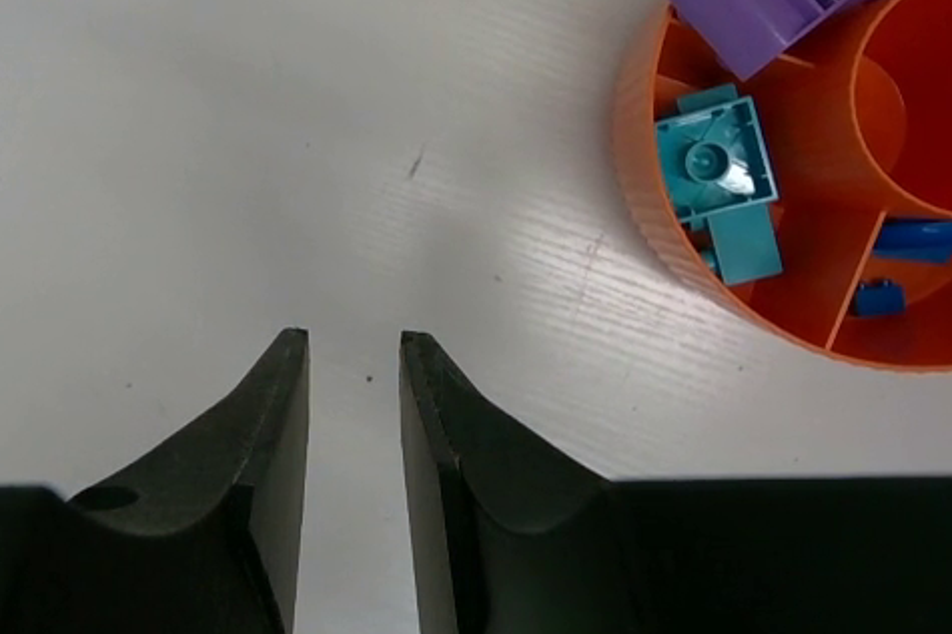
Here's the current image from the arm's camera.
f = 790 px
Suppose I mirror this picture across its horizontal axis. Would the orange round container seen at column 876, row 111 then appear on the left or right? right
With x increasing rightward, is the step dx from the orange round container seen at column 876, row 111 to the image centre positive? no
Which vertical edge of the picture, left or right, is nearest to the small blue lego seen at column 710, row 147? right
Suppose the small blue lego seen at column 710, row 147 were carried across to the other side of the gripper. Would the gripper then be to the right of it, as the camera sees it? yes
